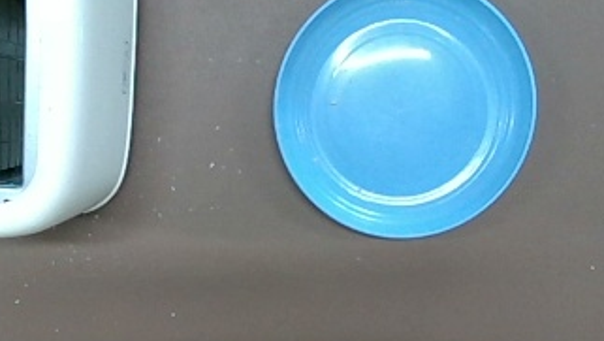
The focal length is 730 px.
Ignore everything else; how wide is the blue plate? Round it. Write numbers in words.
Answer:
Twenty centimetres.
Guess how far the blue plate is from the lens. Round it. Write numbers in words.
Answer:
Fifty-seven centimetres.
